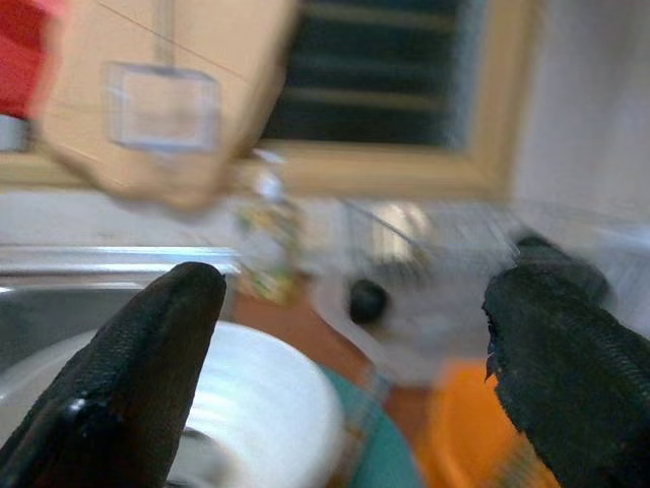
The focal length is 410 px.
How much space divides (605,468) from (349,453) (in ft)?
0.633

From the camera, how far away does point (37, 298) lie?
1.705 feet

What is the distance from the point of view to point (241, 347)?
27.2 cm

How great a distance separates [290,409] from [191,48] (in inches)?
20.16

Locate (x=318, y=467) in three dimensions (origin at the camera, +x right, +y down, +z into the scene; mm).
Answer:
(-2, 98, 173)

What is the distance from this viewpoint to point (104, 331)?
66 millimetres

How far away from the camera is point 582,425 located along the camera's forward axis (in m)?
0.066

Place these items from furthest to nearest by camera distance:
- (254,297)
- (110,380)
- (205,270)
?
(254,297) > (205,270) > (110,380)

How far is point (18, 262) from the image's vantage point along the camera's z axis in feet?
1.862

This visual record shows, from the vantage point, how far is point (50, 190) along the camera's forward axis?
1.918 ft

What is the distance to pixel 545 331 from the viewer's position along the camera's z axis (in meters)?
0.073

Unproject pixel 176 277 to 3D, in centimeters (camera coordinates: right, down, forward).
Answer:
(-3.0, 0.8, 8.5)

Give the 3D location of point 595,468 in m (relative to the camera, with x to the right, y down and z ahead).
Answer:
(0.044, 0.037, 0.064)

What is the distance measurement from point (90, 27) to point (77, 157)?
0.172 metres

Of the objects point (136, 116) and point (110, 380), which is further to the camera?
point (136, 116)

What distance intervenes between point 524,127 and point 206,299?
70.8 centimetres

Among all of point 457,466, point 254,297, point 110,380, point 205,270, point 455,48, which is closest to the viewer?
point 110,380

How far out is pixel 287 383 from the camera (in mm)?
246

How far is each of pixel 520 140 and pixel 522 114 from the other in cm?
4.2

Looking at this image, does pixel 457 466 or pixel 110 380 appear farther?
pixel 457 466

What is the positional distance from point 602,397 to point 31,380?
0.253 meters

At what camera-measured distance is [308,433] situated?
0.207 metres
